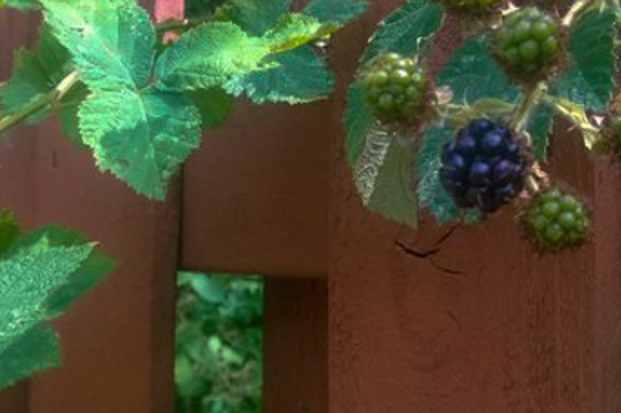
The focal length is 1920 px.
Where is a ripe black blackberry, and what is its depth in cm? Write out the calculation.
Pixel: (484, 165)
Edge pixels: (460, 205), (508, 127)
Span in pixels = sqrt((508 - 460)**2 + (205 - 127)**2) = 92 px
Actual span ~ 1.9 cm
Depth = focal length * actual span / span in pixels = 1920 * 1.9 / 92 = 39.7 cm
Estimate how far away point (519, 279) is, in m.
0.511
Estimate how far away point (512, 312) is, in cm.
51.2
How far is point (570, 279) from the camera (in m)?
0.501
